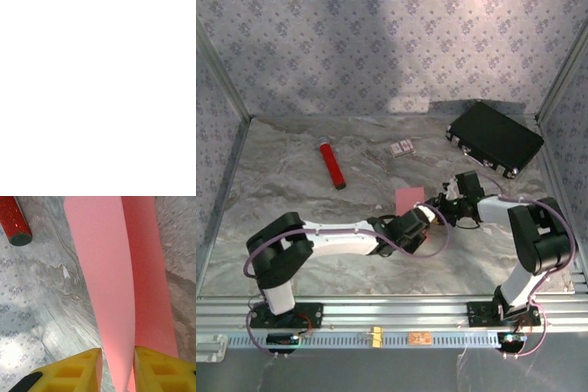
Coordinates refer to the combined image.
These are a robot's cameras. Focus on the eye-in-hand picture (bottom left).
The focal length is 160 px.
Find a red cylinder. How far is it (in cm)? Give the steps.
Location: (9, 220)
Endpoints: (0, 223), (21, 213)
Size in pixels = √((21 − 0)² + (223 − 213)²) = 23 px
Actual size ≈ 3.9 cm
Depth = focal length × actual size / size in pixels = 160 × 3.9 / 23 = 27.1 cm
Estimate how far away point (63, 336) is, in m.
0.339
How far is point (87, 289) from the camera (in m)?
0.173
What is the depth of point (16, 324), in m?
0.666
